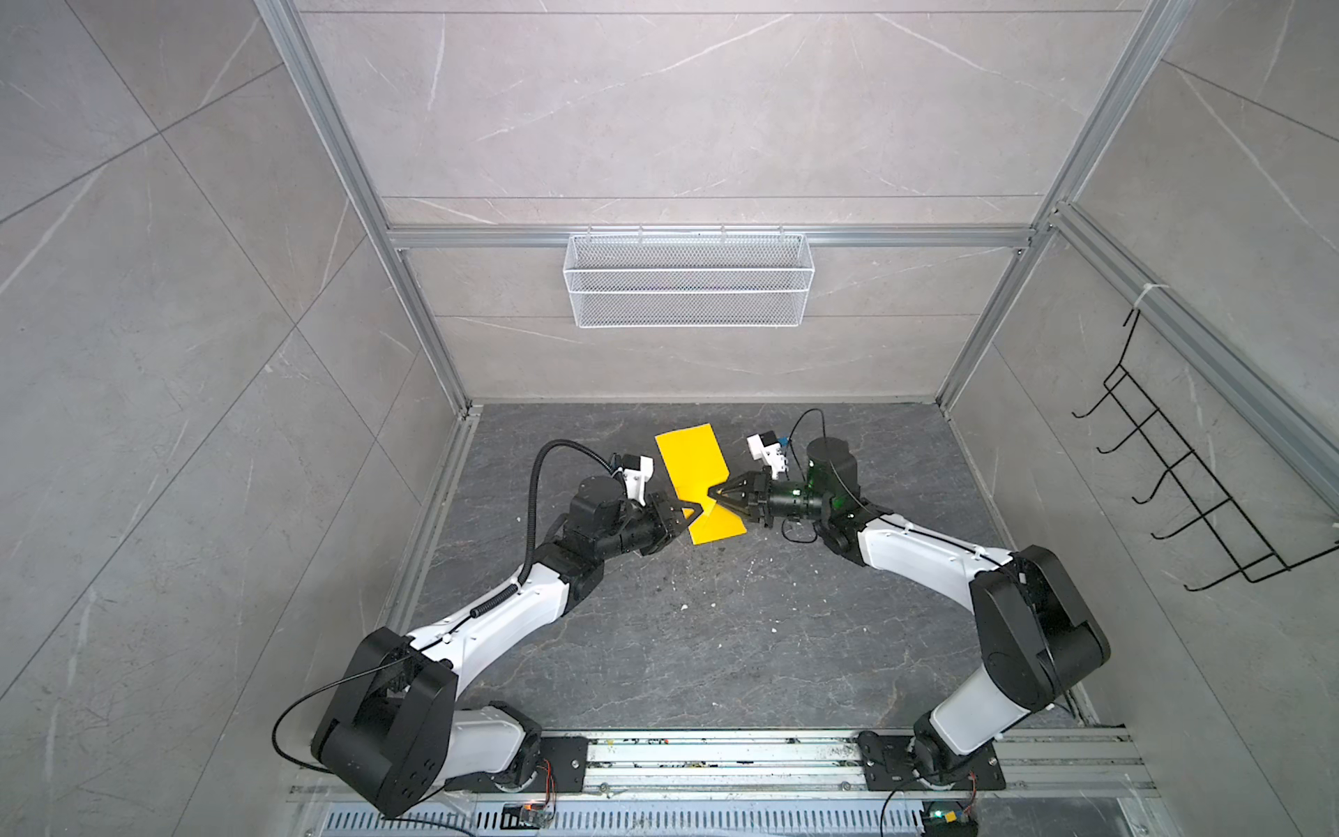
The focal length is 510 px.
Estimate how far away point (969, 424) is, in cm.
121.4
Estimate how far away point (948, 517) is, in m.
1.030
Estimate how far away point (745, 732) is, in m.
0.782
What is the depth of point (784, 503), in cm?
75.3
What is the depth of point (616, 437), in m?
1.169
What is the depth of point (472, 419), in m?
1.229
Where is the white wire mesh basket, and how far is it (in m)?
(754, 287), 0.904 m
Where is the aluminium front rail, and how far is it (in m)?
(1052, 765), 0.763 m
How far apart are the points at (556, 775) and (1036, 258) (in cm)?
121.6
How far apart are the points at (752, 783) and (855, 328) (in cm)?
88.3
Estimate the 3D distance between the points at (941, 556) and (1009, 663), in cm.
11.5
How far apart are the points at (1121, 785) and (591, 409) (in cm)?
114.1
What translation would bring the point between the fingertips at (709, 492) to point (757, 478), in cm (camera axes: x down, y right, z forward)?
-2.7, 6.6, -6.7
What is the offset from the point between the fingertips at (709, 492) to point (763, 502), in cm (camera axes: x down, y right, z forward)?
0.6, 7.3, -8.3
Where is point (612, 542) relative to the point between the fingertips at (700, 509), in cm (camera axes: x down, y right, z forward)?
3.0, -12.3, -11.2
